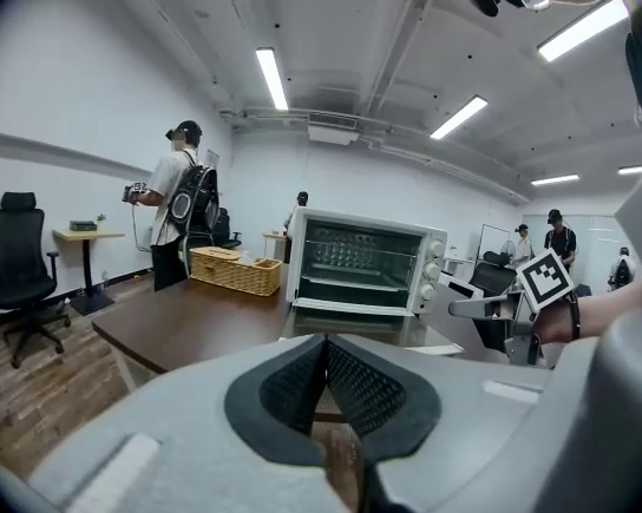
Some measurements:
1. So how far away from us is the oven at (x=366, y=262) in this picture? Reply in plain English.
Around 0.71 meters.
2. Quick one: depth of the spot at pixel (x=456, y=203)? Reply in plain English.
Around 3.82 meters.
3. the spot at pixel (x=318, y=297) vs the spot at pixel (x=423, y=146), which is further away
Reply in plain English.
Looks like the spot at pixel (x=423, y=146).
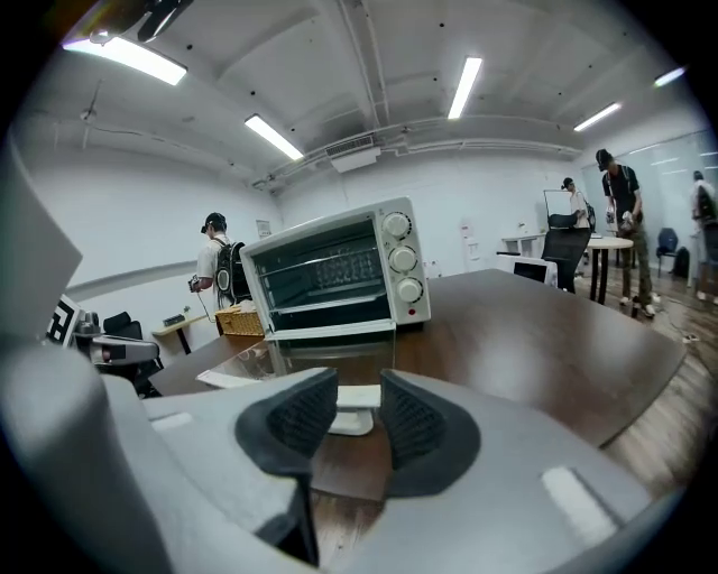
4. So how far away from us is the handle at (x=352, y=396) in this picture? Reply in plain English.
Around 0.15 meters.
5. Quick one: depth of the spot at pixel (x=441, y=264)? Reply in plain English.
Around 3.54 meters.
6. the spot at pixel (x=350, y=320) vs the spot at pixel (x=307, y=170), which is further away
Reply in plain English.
Looks like the spot at pixel (x=307, y=170).
